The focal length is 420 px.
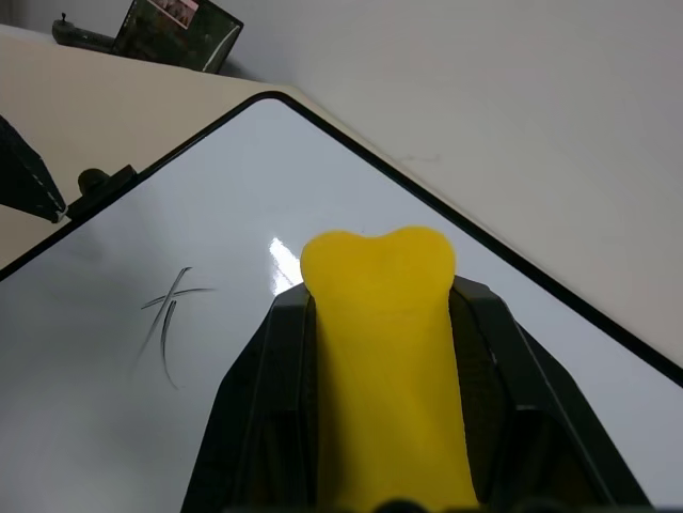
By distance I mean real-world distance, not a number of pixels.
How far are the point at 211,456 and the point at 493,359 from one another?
4.6cm

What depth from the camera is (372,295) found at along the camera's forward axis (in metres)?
0.090

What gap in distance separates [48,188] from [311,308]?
102mm

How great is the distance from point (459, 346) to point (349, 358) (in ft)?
0.074

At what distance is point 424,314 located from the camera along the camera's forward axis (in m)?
0.091

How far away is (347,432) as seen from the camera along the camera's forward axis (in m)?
0.081

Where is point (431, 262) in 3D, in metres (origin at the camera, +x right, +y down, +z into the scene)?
(0.022, 0.002, 0.095)

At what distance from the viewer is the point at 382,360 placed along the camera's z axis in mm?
86

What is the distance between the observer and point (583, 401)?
6.4cm

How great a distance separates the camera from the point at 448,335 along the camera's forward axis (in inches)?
3.55

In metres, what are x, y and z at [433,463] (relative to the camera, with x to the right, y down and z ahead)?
(0.018, 0.039, 0.079)

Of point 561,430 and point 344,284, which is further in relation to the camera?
point 344,284

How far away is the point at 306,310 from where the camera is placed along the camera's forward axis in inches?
3.39

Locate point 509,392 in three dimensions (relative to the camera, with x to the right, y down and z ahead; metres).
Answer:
(0.026, 0.021, 0.063)

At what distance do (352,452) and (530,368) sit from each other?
36 mm

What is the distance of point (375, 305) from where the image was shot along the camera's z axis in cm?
8.9

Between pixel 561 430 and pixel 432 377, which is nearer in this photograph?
pixel 561 430

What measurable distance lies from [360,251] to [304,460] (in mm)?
46

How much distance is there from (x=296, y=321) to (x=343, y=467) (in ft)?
0.094

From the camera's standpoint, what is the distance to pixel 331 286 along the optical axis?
0.091 m

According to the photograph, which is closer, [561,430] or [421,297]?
[561,430]
